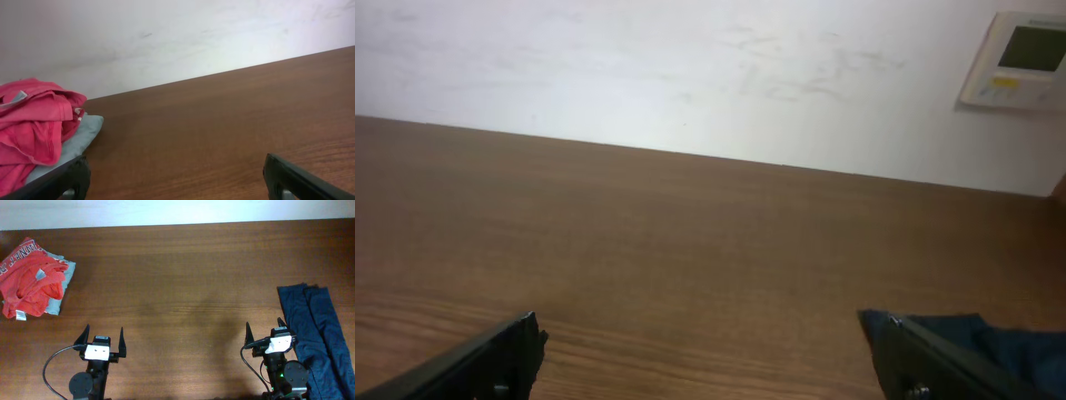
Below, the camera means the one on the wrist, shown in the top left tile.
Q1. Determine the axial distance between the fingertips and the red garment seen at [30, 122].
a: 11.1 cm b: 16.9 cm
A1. b: 16.9 cm

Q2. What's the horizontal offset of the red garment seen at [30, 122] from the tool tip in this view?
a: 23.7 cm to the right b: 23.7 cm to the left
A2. b: 23.7 cm to the left

